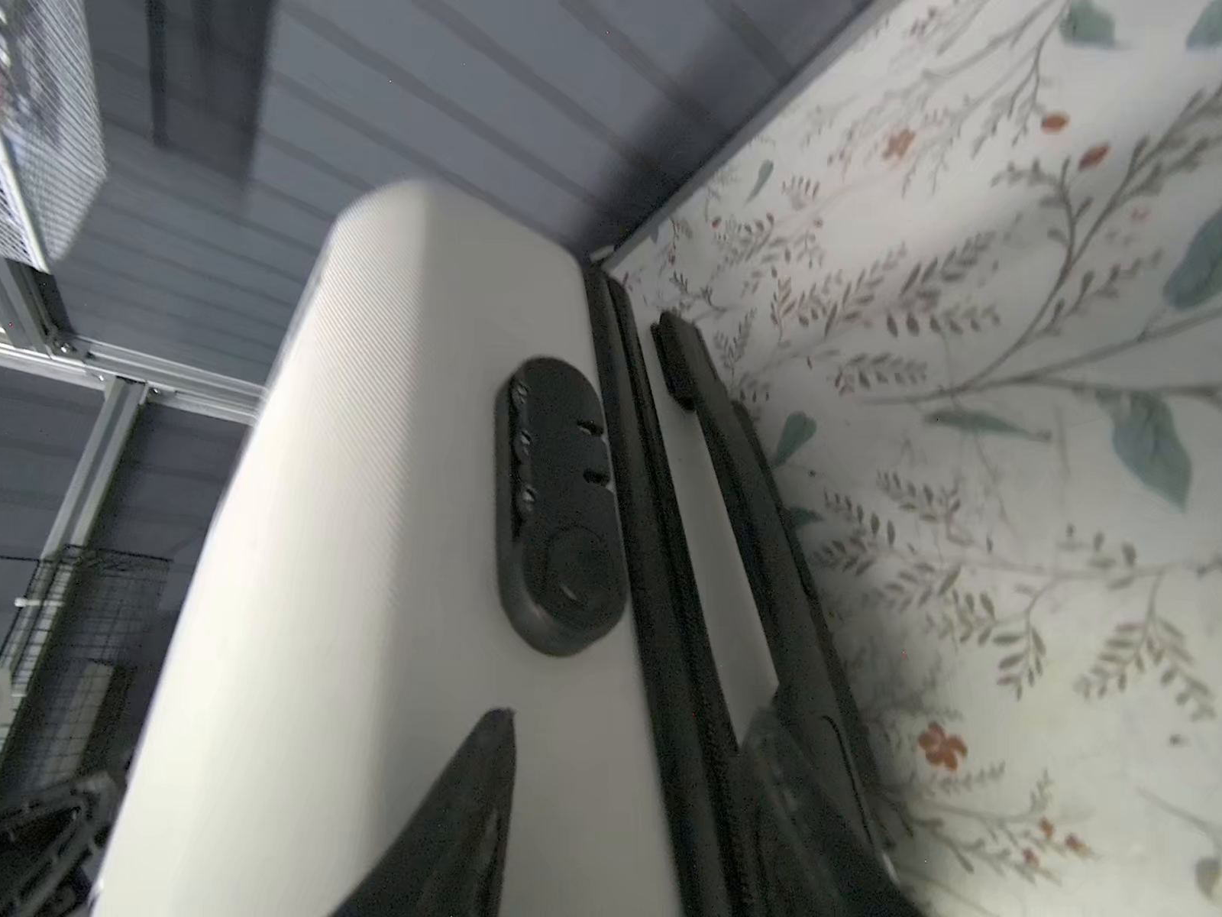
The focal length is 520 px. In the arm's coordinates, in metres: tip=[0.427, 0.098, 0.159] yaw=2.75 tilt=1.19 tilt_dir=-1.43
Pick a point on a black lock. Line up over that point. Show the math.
Black lock: pixel (557, 509)
Where the gripper would land: (957, 727)
Error right in the picture ~ -0.028 m
Error up in the picture ~ 0.050 m
Picture right, in the arm's axes = (cos(yaw), sin(yaw)) = (cos(2.75), sin(2.75)) = (-0.924, 0.382)
Picture up, in the arm's axes = (-sin(yaw), cos(yaw)) = (-0.382, -0.924)
Move = error right * picture right + error up * picture up = -0.028 * (-0.924, 0.382) + 0.050 * (-0.382, -0.924) = (0.007, -0.057) m
Goal = tip + move = (0.427, 0.098) + (0.007, -0.057) = (0.434, 0.041) m
Distance to move = sqrt(0.007**2 + (-0.057)**2) = 0.057 m
Lined up before moving (within 0.02 m)? 0.057 >= 0.02, so no
